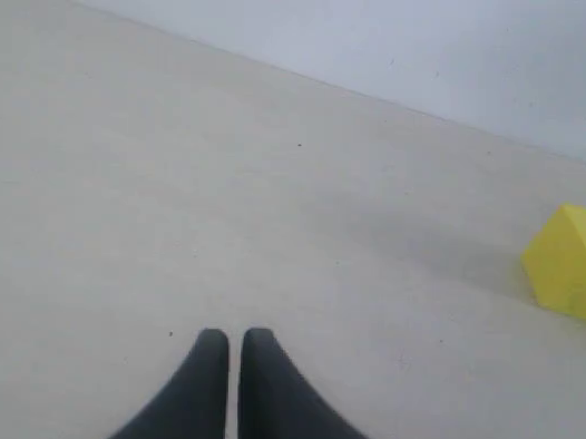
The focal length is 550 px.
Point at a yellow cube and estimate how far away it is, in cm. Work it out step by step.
Pixel: (567, 262)
Edges: (560, 205), (560, 312)
Size in pixels = 312 − 205 = 107 px
Real size ≈ 8.2 cm
Distance from the camera = focal length × real size / size in pixels = 550 × 8.2 / 107 = 42.1 cm
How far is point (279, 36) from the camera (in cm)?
63.1
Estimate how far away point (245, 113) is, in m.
0.552
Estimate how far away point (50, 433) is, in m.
0.257
